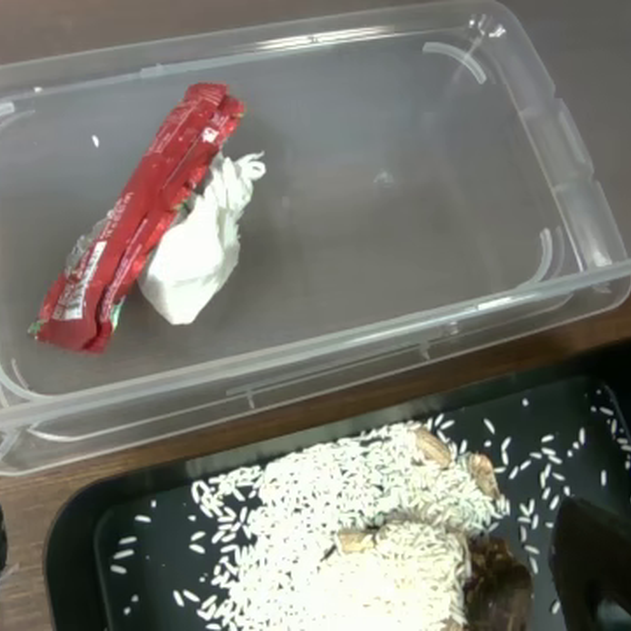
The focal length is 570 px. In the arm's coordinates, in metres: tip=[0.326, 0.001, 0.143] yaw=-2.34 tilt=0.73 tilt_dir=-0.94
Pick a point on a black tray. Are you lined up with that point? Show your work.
Black tray: pixel (626, 386)
Where the gripper would land if lowered straight down: (224, 499)
Gap right in the picture ≈ 0.183 m
Gap up in the picture ≈ 0.051 m
Picture right, in the arm's axes = (cos(yaw), sin(yaw)) = (cos(-2.34), sin(-2.34)) = (-0.696, -0.718)
Picture up, in the arm's axes = (-sin(yaw), cos(yaw)) = (0.718, -0.696)
Move = gap right * picture right + gap up * picture up = 0.183 * (-0.696, -0.718) + 0.051 * (0.718, -0.696) = (-0.091, -0.167) m
New position = tip + move = (0.326, 0.001) + (-0.091, -0.167) = (0.235, -0.166) m
Length of the move = sqrt((-0.091)^2 + (-0.167)^2) = 0.190 m
Lined up (within 0.02 m)? 0.190 >= 0.02, so no
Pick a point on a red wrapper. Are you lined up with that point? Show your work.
Red wrapper: pixel (109, 256)
Where the gripper would land if lowered straight down: (224, 499)
Gap right in the picture ≈ -0.049 m
Gap up in the picture ≈ 0.088 m
Picture right, in the arm's axes = (cos(yaw), sin(yaw)) = (cos(-2.34), sin(-2.34)) = (-0.696, -0.718)
Picture up, in the arm's axes = (-sin(yaw), cos(yaw)) = (0.718, -0.696)
Move = gap right * picture right + gap up * picture up = -0.049 * (-0.696, -0.718) + 0.088 * (0.718, -0.696) = (0.097, -0.026) m
New position = tip + move = (0.326, 0.001) + (0.097, -0.026) = (0.423, -0.025) m
Length of the move = sqrt(0.097^2 + (-0.026)^2) = 0.100 m
Lined up (within 0.02 m)? 0.100 >= 0.02, so no
